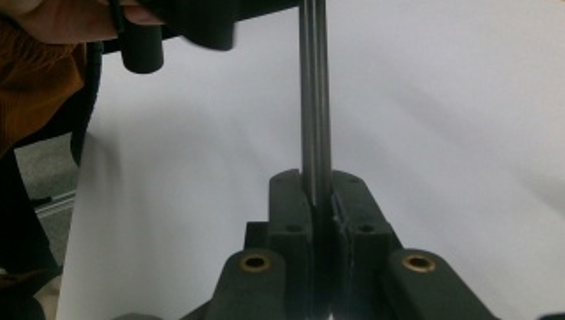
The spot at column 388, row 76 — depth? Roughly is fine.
The camera is 35cm from the spot at column 388, row 76.
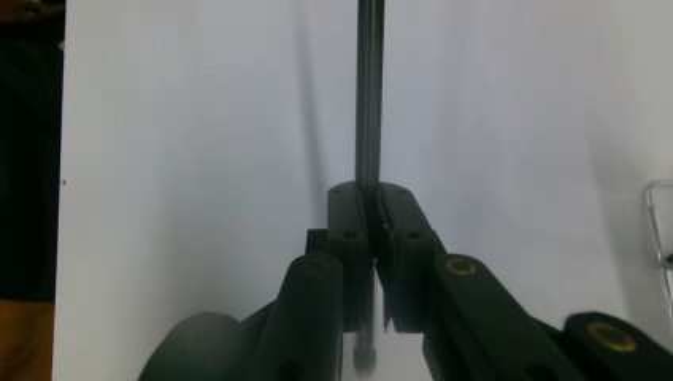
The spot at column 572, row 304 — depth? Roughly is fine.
The camera is 17cm from the spot at column 572, row 304.
